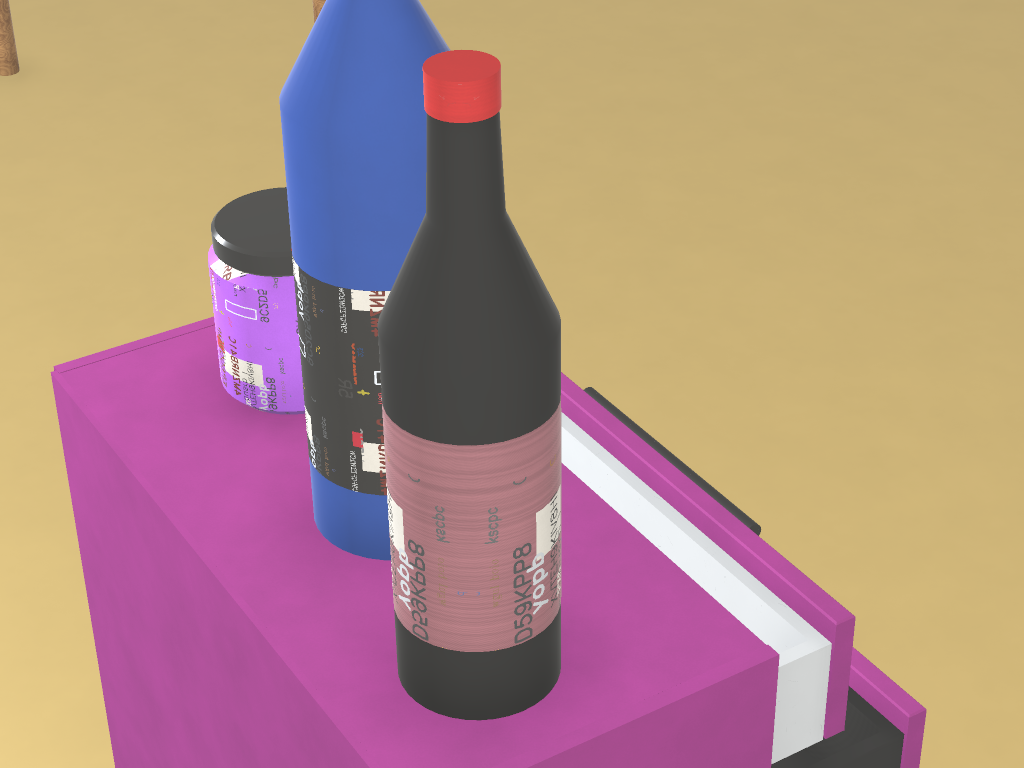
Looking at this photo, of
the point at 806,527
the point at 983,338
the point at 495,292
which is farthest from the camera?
the point at 983,338

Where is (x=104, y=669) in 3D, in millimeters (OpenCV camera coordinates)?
(-254, 178, 1272)

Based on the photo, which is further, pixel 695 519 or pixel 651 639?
pixel 695 519

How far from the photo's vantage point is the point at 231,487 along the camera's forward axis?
42.00 inches

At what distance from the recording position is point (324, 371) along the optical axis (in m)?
0.965

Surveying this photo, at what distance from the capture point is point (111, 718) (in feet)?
4.253

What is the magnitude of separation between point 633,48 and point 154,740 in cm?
138.6

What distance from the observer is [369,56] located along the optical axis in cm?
88.3

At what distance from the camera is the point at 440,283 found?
810 millimetres

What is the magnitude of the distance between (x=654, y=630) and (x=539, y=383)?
186mm

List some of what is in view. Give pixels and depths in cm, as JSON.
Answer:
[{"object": "bottle", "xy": [472, 424], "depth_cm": 82.7}]

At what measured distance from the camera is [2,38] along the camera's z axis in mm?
2343

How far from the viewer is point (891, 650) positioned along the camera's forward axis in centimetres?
149.7

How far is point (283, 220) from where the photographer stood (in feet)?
3.594

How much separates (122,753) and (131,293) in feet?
2.397

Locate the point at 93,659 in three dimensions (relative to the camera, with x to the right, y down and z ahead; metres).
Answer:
(-0.308, 0.203, 1.500)

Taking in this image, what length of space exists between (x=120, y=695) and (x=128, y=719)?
16 millimetres

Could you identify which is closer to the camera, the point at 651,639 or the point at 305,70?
the point at 305,70
